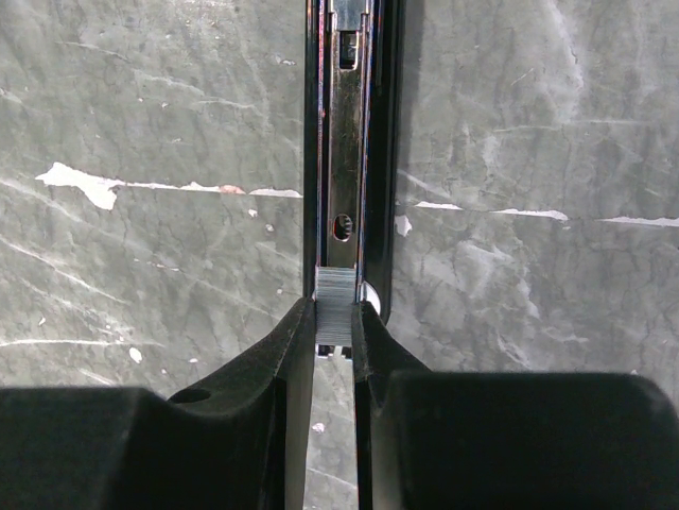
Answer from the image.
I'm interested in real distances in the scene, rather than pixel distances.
Q1. how far point column 660, row 54 from point column 62, row 258
A1. 9.7 inches.

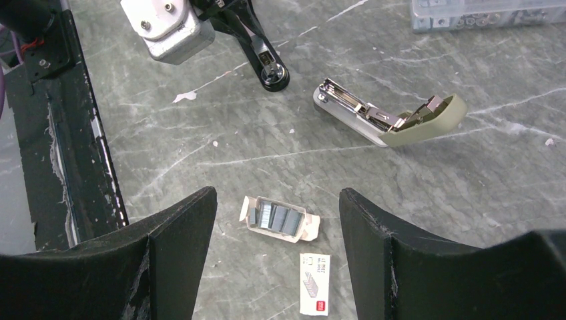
Q2. how far point column 472, row 241 from point column 83, row 283
A2. 12.5 inches.

